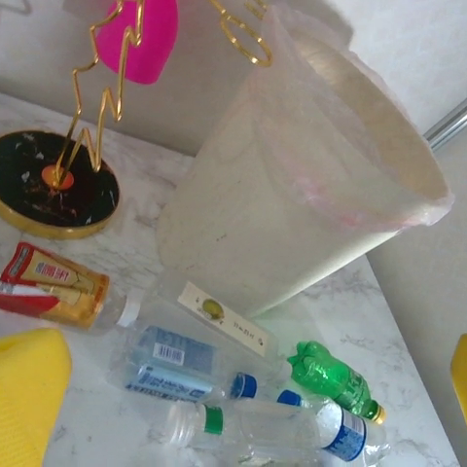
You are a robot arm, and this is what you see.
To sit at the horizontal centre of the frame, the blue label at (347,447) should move left.
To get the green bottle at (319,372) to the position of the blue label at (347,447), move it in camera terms 28 millimetres right, 78 millimetres down and 40 millimetres back.
